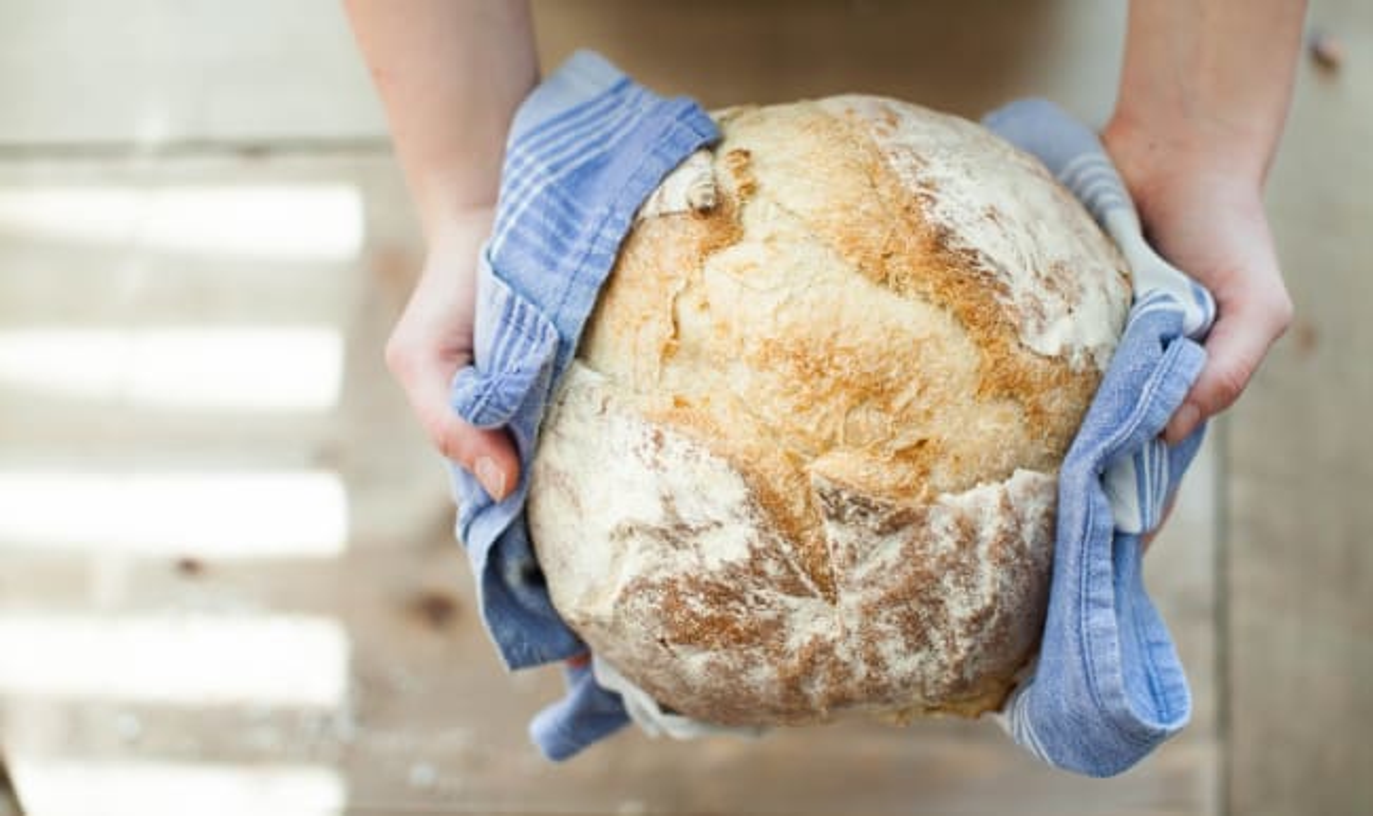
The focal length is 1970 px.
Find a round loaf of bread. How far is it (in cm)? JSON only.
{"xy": [829, 417], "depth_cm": 77.0}
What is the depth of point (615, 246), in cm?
79.8
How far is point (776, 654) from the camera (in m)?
0.793
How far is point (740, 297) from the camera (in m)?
0.778
